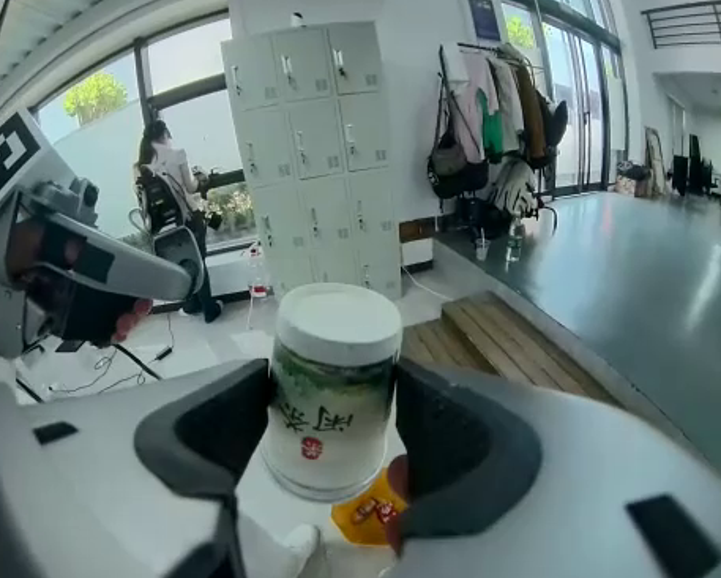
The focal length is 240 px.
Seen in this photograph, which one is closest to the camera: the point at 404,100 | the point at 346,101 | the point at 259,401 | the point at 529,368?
the point at 259,401

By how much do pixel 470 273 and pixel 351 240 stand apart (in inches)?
34.20

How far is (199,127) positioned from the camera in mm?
1454

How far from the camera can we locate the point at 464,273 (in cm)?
169.7

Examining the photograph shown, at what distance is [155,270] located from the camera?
0.399 ft

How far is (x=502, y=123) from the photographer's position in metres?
1.322

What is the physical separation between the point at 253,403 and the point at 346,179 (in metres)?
1.425

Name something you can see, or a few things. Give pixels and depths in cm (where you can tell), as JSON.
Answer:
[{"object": "bin", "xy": [369, 512]}, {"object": "white paper cup", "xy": [332, 389], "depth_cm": 8.6}]

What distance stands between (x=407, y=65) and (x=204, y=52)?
5.709 feet

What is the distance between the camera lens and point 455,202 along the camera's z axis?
6.698 ft

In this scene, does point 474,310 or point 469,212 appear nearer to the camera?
point 474,310

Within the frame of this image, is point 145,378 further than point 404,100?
No

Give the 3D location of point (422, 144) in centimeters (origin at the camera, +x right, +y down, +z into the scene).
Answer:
(54.2, -117.4, 173.7)

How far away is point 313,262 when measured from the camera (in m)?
1.542

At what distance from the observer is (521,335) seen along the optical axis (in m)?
1.102

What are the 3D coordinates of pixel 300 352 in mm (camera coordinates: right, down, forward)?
(-21, 24, 85)

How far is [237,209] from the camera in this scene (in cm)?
192.6

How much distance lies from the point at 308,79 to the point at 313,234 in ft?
3.055
